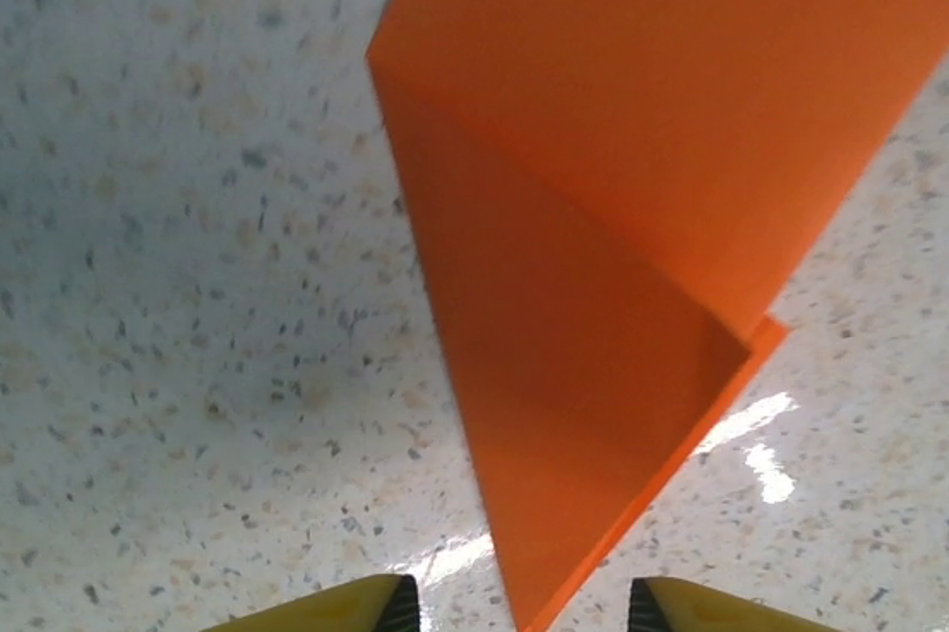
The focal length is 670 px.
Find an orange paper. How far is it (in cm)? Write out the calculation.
Position in the image: (629, 134)
Endpoints: (369, 56), (771, 298)
Apparent size = sqrt((771 - 369)^2 + (298 - 56)^2) = 469 px
Physical size: about 9.3 cm
Depth = focal length * physical size / apparent size = 670 * 9.3 / 469 = 13.3 cm
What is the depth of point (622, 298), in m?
0.127
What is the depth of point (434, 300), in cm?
14.2
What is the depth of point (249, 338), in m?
0.137
